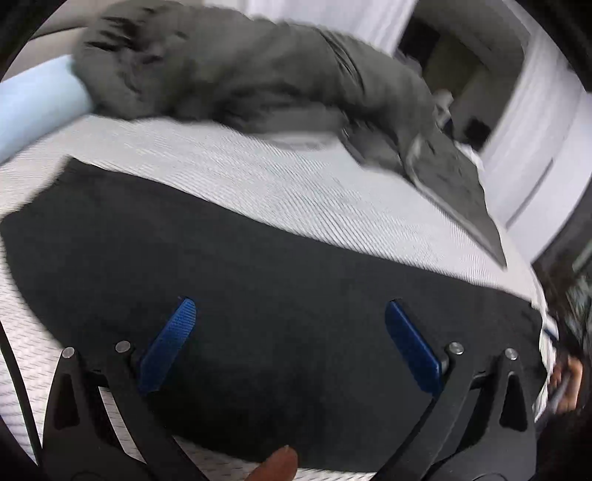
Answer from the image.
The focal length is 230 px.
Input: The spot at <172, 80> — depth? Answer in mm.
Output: 339
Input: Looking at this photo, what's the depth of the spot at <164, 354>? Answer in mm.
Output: 73
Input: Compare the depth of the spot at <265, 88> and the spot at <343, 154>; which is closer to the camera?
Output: spot at <265, 88>
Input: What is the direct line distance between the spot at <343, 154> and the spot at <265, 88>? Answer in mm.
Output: 279
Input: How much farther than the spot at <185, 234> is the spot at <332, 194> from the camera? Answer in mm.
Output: 196
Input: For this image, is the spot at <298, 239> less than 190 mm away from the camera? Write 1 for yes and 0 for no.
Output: 0
